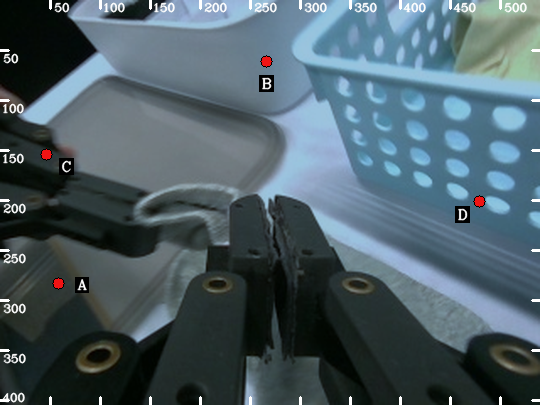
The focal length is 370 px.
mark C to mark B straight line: 14.4 cm
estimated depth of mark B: 23.3 cm
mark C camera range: 14.3 cm
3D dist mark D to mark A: 25.4 cm
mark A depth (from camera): 24.2 cm
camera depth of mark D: 15.5 cm
